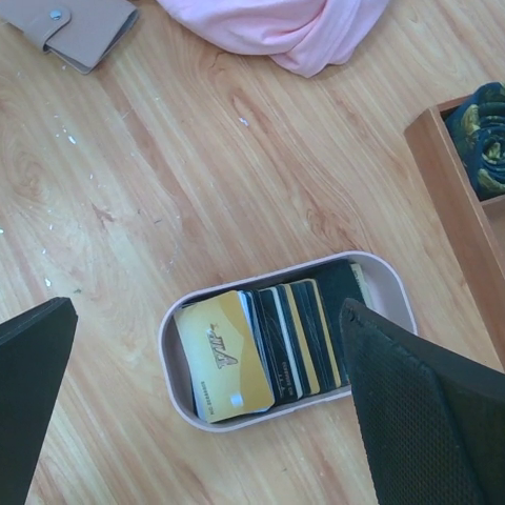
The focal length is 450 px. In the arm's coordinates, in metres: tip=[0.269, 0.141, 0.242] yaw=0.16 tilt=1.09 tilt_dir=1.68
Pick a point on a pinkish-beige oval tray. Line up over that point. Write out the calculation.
Pinkish-beige oval tray: at (389, 302)
Where the gripper would land: (188, 332)
Offset right in the image ≈ 0.162 m
Offset up in the image ≈ 0.024 m
Image right, in the arm's axes = (cos(yaw), sin(yaw)) = (cos(0.16), sin(0.16)) = (0.987, 0.159)
Image up, in the arm's axes = (-sin(yaw), cos(yaw)) = (-0.159, 0.987)
Move = offset right × image right + offset up × image up = 0.162 × (0.987, 0.159) + 0.024 × (-0.159, 0.987) = (0.156, 0.049) m
Goal = tip + move = (0.269, 0.141) + (0.156, 0.049) = (0.425, 0.190) m
Length of the move = √(0.156² + 0.049²) = 0.164 m
Lined up already (within 0.02 m)? 0.164 ≥ 0.02, so no
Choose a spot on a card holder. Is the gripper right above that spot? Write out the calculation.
Card holder: at (74, 28)
Where the gripper would land: (188, 332)
Offset right in the image ≈ -0.103 m
Offset up in the image ≈ 0.261 m
Image right, in the arm's axes = (cos(yaw), sin(yaw)) = (cos(0.16), sin(0.16)) = (0.987, 0.159)
Image up, in the arm's axes = (-sin(yaw), cos(yaw)) = (-0.159, 0.987)
Move = offset right × image right + offset up × image up = -0.103 × (0.987, 0.159) + 0.261 × (-0.159, 0.987) = (-0.143, 0.241) m
Goal = tip + move = (0.269, 0.141) + (-0.143, 0.241) = (0.126, 0.382) m
Length of the move = √((-0.143)² + 0.241²) = 0.280 m
Lined up (within 0.02 m)? 0.280 ≥ 0.02, so no
